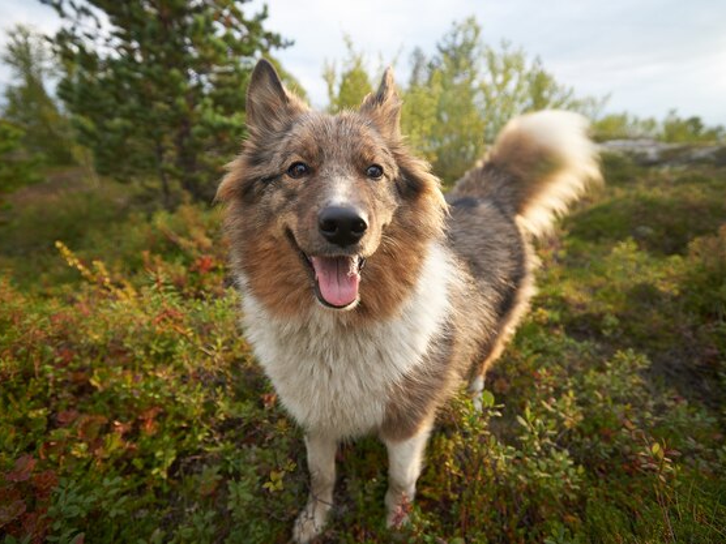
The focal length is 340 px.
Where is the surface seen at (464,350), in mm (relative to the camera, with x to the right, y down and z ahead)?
(783, 609, 2671)

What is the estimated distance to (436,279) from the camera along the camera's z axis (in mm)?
2364

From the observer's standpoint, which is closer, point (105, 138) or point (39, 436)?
point (39, 436)

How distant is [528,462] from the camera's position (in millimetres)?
2202

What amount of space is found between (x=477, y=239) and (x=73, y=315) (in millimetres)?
3970

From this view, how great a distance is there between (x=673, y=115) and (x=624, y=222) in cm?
2019

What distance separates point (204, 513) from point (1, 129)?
9032 millimetres

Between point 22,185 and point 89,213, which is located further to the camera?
point 89,213

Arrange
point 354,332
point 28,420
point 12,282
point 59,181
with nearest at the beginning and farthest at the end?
point 354,332, point 28,420, point 12,282, point 59,181

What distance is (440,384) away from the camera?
2353 mm

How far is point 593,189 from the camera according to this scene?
1045cm

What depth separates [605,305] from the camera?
464 cm

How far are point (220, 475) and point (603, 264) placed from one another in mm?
6664

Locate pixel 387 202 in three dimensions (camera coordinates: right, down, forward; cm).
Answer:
(15, -44, 217)

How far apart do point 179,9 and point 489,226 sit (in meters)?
8.02

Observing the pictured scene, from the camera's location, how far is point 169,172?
7900mm

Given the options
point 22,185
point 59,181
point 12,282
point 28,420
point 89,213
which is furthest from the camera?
point 59,181

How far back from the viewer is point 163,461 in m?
2.42

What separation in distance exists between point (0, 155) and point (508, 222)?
9.60m

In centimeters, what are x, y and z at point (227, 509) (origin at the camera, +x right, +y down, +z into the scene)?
(-93, 163, 229)

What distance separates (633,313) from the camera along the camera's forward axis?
4444 millimetres

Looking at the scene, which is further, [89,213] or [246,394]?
[89,213]

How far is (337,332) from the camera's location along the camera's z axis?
82.4 inches
